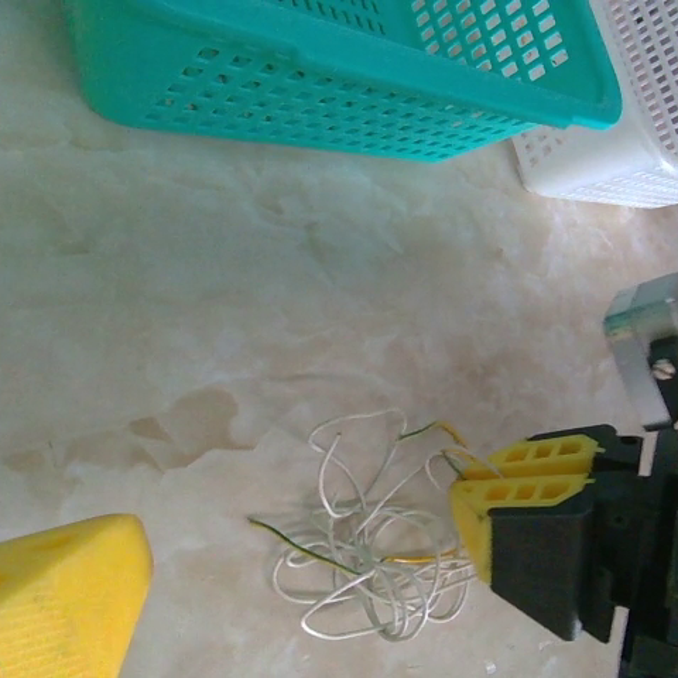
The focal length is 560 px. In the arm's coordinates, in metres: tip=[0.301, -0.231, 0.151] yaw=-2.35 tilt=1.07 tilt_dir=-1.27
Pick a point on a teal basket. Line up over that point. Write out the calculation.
Teal basket: at (397, 78)
Where the gripper would land: (167, 568)
Gap right in the picture ≈ 0.010 m
Gap up in the picture ≈ 0.143 m
Picture right, in the arm's axes = (cos(yaw), sin(yaw)) = (cos(-2.35), sin(-2.35)) = (-0.703, -0.711)
Picture up, in the arm's axes = (-sin(yaw), cos(yaw)) = (0.711, -0.703)
Move = gap right × picture right + gap up × picture up = 0.010 × (-0.703, -0.711) + 0.143 × (0.711, -0.703) = (0.095, -0.108) m
Goal = tip + move = (0.301, -0.231) + (0.095, -0.108) = (0.396, -0.339) m
Length of the move = √(0.095² + (-0.108)²) = 0.144 m
Already lined up (within 0.02 m)? 0.144 ≥ 0.02, so no
